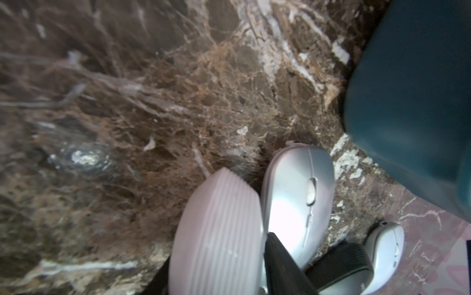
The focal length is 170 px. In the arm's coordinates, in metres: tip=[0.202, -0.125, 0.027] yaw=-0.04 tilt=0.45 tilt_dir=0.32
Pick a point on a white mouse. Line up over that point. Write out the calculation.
White mouse: pixel (385, 241)
Where the gripper would land: (220, 220)
Offset right in the image ≈ 0.194 m
Offset up in the image ≈ -0.079 m
Image right, in the arm's axes = (cos(yaw), sin(yaw)) = (cos(-0.04), sin(-0.04)) = (0.999, -0.040)
Image up, in the arm's axes = (-sin(yaw), cos(yaw)) = (0.040, 0.999)
Move = offset right × image right + offset up × image up = 0.194 × (0.999, -0.040) + (-0.079) × (0.040, 0.999) = (0.191, -0.087) m
Goal = tip + move = (0.202, -0.125) + (0.191, -0.087) = (0.393, -0.212) m
Length of the move = √(0.191² + (-0.087)²) = 0.210 m
Already lined up (within 0.02 m)? 0.210 ≥ 0.02, so no
